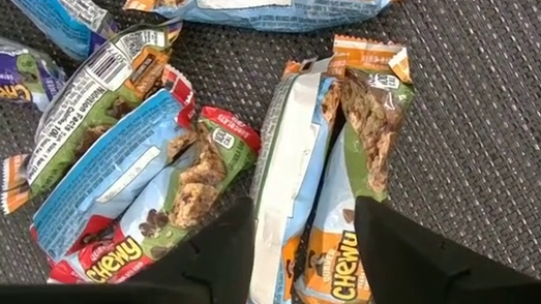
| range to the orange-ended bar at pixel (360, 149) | 14.7 centimeters. |
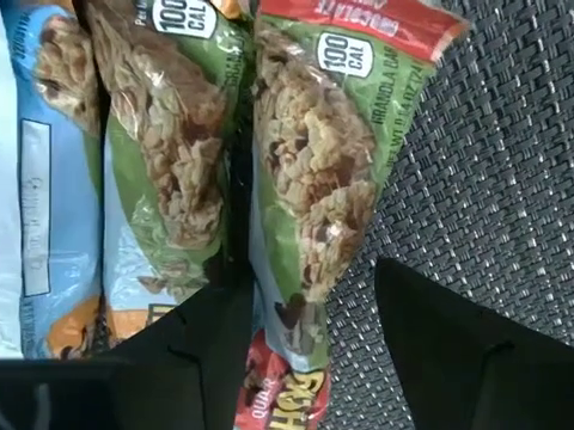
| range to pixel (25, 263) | 8.9 centimeters. |
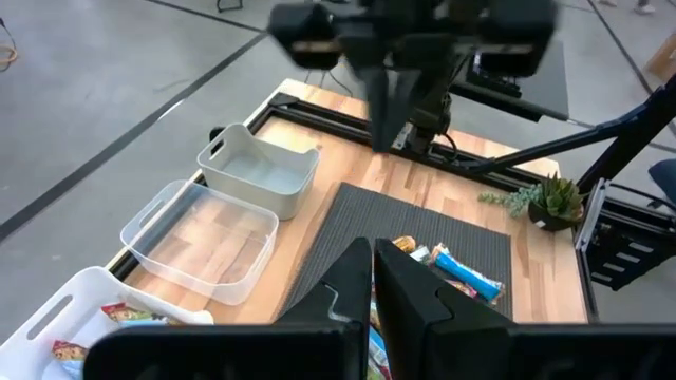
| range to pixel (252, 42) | 282.8 centimeters. |
